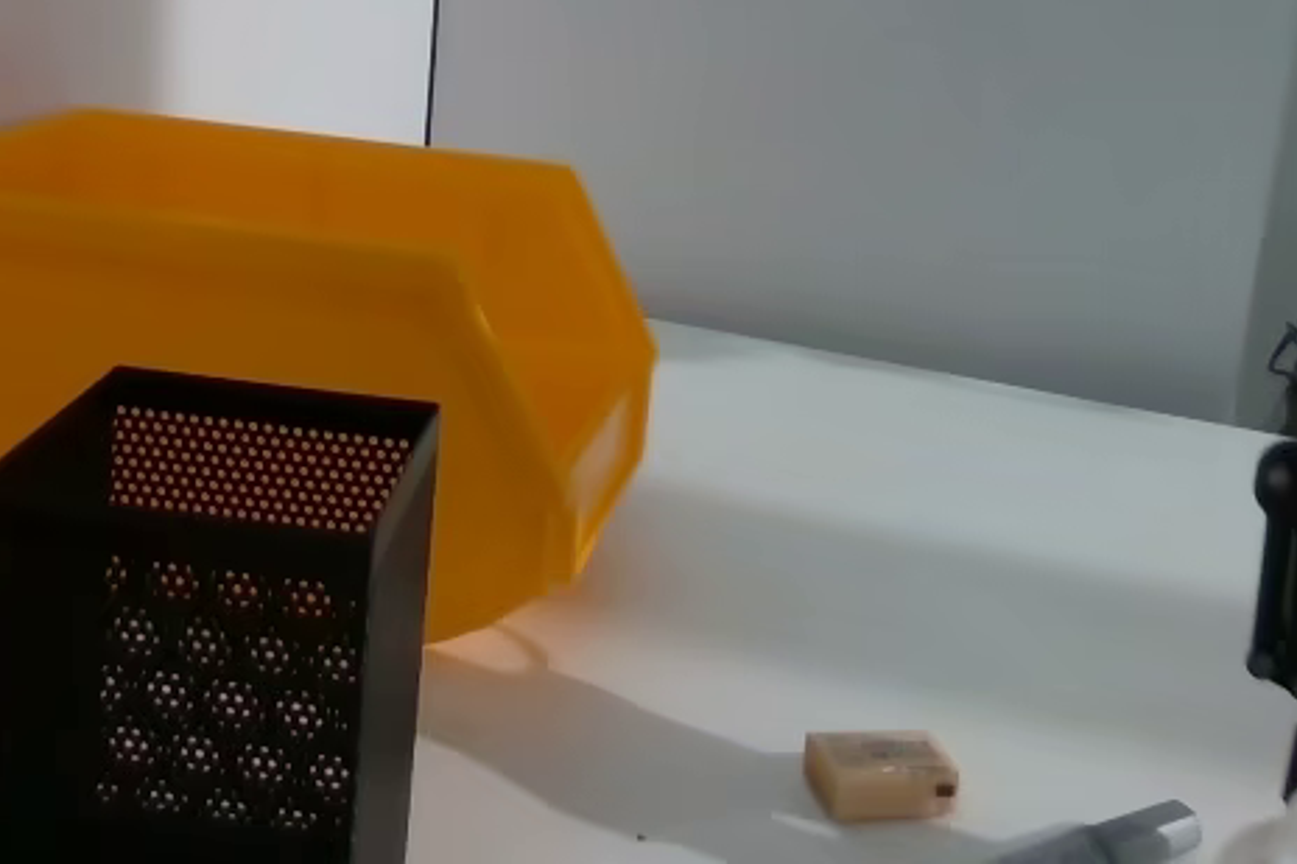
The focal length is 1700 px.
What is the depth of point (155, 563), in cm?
29.6
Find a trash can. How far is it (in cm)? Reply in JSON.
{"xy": [244, 334], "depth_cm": 45.4}
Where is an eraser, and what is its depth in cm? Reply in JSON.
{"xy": [884, 770], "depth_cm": 41.5}
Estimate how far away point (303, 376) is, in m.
0.453
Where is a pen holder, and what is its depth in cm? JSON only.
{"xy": [199, 644], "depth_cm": 29.7}
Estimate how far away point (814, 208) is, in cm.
83.7
